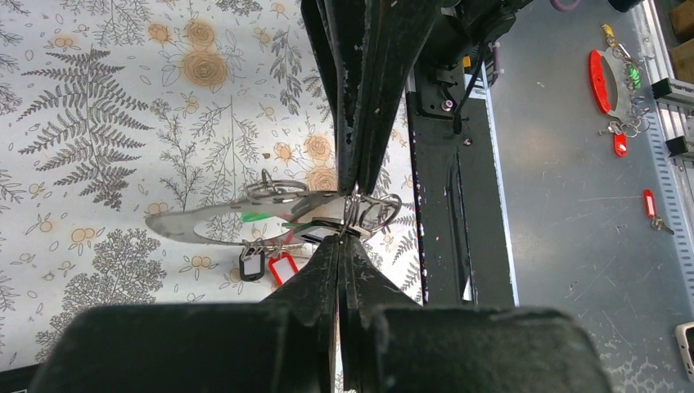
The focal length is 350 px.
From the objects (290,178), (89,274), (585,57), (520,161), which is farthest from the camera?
(585,57)

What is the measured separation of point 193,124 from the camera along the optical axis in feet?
1.13

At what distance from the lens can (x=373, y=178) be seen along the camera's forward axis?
0.11m

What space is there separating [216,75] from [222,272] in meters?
0.20

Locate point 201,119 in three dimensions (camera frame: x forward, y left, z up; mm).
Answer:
(349, 147, 81)

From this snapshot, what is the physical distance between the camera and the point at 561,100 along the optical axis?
541 mm

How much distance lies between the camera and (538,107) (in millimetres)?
519

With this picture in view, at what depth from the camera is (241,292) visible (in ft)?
1.07

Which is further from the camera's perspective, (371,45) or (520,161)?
(520,161)

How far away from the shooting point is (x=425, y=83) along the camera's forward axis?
0.45 m

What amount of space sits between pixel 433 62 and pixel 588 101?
0.30 meters

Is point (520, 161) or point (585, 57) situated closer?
point (520, 161)

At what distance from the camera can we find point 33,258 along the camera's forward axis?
279 mm

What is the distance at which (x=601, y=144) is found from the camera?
55.0 cm

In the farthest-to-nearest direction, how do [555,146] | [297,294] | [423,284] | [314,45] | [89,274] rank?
[555,146], [423,284], [89,274], [314,45], [297,294]

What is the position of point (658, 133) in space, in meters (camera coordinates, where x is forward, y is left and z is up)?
(0.611, -0.544, 0.117)

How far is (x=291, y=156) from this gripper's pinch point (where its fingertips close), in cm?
24.0

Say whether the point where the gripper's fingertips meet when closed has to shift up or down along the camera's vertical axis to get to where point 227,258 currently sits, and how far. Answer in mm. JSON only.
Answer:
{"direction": "down", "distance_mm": 35}

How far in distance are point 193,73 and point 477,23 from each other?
11.80 inches

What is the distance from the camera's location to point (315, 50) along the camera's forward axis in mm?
131

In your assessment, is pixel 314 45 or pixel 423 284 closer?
pixel 314 45

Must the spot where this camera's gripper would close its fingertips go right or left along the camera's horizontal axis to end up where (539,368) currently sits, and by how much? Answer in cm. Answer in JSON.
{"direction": "right", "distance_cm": 1.8}

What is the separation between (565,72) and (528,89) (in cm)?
9.8

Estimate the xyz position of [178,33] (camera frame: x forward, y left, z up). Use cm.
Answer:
(36.2, 17.6, 17.3)

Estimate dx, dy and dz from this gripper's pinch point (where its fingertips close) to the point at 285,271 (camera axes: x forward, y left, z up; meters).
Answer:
(0.188, 0.059, -0.049)

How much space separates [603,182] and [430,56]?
13.18 inches

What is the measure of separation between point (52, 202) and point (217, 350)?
0.35 meters
